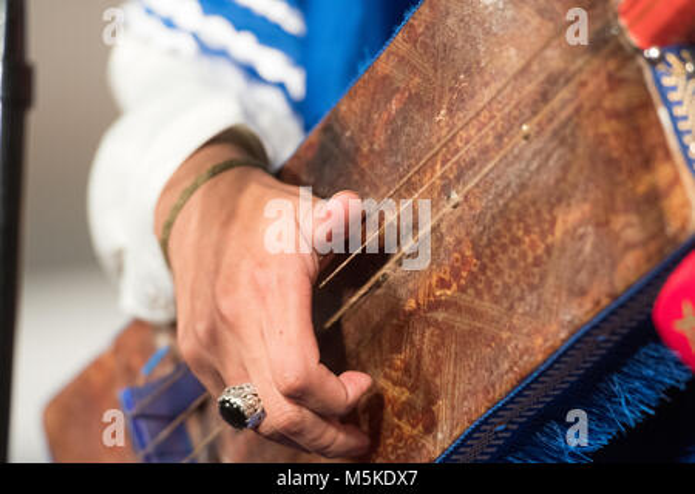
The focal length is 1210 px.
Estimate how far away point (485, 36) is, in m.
0.570
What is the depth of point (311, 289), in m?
0.605
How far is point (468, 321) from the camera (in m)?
0.583
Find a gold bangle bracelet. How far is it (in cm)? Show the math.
Location: (193, 190)
Edges: (159, 240), (252, 158)
Apparent size = √((252 − 159)² + (240 − 158)²) = 124 px
Real size ≈ 7.1 cm
Distance = focal length × real size ÷ apparent size = 1210 × 7.1 ÷ 124 = 69.3 cm
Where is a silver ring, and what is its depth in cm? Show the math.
Location: (241, 406)
Edges: (226, 389), (258, 425)
Apparent size = √((258 − 226)² + (425 − 389)²) = 48 px
Real size ≈ 2.4 cm
Distance = focal length × real size ÷ apparent size = 1210 × 2.4 ÷ 48 = 60.5 cm
